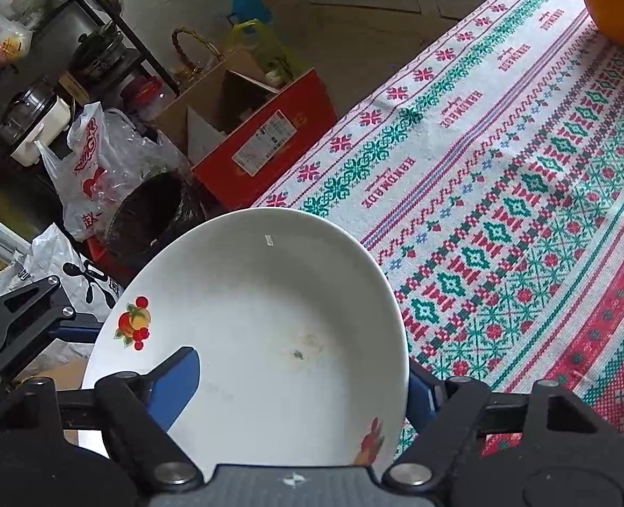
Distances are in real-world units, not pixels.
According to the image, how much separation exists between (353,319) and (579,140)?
0.540 feet

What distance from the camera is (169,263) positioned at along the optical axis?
0.191m

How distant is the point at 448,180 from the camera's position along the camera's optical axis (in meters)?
0.206

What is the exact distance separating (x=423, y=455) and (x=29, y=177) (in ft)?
4.446

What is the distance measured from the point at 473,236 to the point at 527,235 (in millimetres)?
27

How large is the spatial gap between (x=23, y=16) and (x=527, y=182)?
1.298 m

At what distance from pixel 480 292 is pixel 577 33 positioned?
0.232 metres

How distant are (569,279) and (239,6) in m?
1.537

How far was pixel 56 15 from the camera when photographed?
0.833 m

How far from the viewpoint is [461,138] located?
21.6cm

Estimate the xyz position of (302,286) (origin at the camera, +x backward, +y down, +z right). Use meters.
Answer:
(-0.170, 0.014, -0.004)

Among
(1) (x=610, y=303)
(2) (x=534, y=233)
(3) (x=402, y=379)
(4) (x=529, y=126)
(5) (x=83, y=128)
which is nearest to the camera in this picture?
(3) (x=402, y=379)

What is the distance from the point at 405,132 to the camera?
23.7 centimetres

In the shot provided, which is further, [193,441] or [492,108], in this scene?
[492,108]

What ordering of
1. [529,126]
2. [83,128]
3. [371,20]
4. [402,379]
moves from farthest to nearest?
1. [371,20]
2. [83,128]
3. [529,126]
4. [402,379]

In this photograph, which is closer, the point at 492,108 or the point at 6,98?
the point at 492,108

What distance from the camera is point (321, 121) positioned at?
783mm

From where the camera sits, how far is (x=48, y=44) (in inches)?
43.41

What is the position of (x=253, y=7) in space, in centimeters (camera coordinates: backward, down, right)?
(-130.8, -93.5, -21.0)

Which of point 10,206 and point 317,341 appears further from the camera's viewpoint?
point 10,206

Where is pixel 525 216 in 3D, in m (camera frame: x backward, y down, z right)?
(-0.177, -0.019, 0.105)

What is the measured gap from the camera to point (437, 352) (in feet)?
0.537

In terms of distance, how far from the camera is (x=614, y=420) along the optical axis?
0.116 meters
